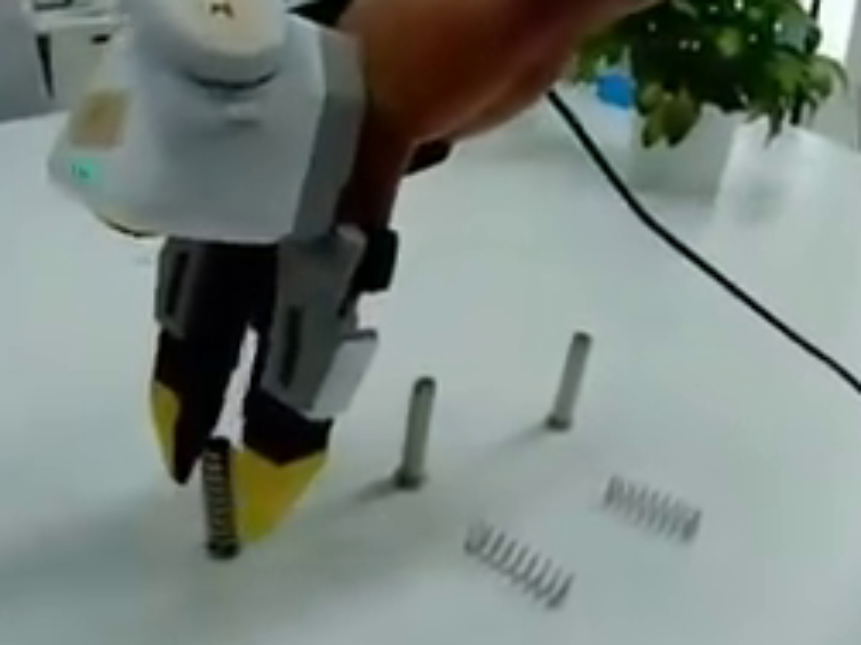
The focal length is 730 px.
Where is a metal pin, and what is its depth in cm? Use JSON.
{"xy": [581, 344], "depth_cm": 38.4}
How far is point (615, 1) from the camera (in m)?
0.201
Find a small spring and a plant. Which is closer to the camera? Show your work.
Small spring: at (512, 557), depth ≈ 32.0 cm
Plant: at (732, 49), depth ≈ 73.0 cm
Compare the depths: 32.0 < 73.0
Answer: small spring
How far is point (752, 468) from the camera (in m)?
0.391
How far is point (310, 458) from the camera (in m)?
0.254
